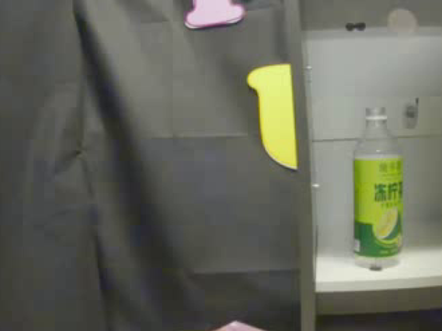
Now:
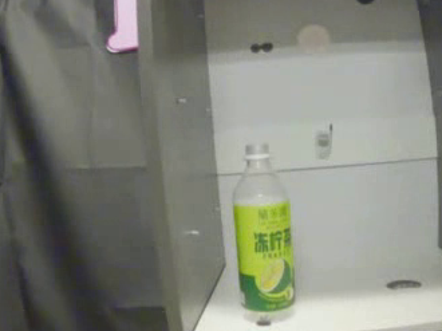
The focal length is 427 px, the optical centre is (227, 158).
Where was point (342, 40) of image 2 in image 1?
[427, 24]
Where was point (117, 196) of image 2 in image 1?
[198, 165]
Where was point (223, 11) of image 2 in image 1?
out of view
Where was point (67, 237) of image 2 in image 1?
[146, 205]
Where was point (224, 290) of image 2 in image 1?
[335, 241]
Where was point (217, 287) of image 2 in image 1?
[321, 242]
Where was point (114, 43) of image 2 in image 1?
[194, 19]
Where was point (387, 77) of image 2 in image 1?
out of view
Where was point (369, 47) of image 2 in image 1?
out of view
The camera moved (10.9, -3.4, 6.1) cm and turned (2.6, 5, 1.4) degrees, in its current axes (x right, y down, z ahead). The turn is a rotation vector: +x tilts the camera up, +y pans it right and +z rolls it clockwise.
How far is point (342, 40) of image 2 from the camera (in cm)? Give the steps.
Same point in image 1: (427, 24)
Lens distortion: too large to triangulate
Estimated depth ≈ 66.6 cm
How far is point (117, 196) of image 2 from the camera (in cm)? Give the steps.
Same point in image 1: (198, 165)
Lens distortion: too large to triangulate
Estimated depth ≈ 108.3 cm
